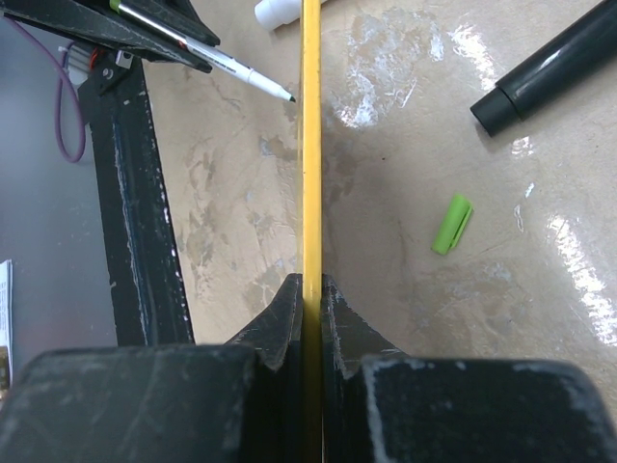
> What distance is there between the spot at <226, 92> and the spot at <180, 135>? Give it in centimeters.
7.5 cm
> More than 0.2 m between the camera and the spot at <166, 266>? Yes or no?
Yes
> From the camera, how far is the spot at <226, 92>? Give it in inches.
15.5 in
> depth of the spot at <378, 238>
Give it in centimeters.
29.1 cm
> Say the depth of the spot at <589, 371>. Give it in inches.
8.6 in
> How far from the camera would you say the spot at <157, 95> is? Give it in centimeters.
45.1 cm
